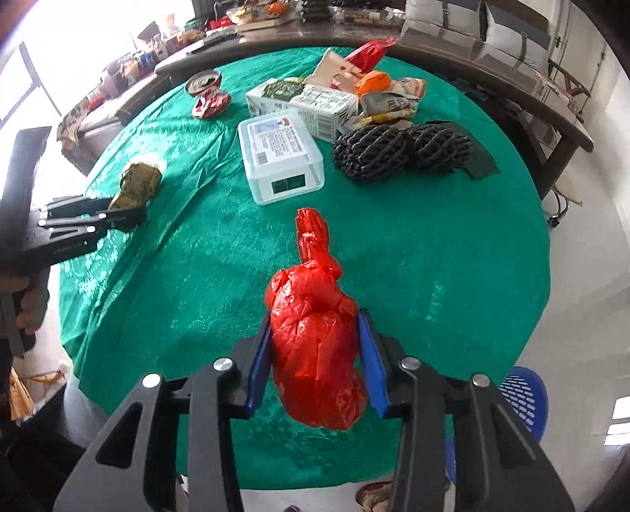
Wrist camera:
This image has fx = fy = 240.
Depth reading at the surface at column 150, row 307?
I'd estimate 15.6 cm.
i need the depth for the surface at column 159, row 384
The surface at column 159, row 384 sits about 6.1 cm away.
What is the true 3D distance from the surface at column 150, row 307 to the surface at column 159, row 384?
12.1 cm or so.
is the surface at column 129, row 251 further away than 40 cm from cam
no
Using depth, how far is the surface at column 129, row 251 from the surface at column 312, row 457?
Roughly 22.3 cm in a straight line.
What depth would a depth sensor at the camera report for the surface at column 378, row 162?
Roughly 17.0 cm.
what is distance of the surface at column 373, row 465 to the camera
Around 10.6 cm.
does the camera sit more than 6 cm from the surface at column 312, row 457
yes
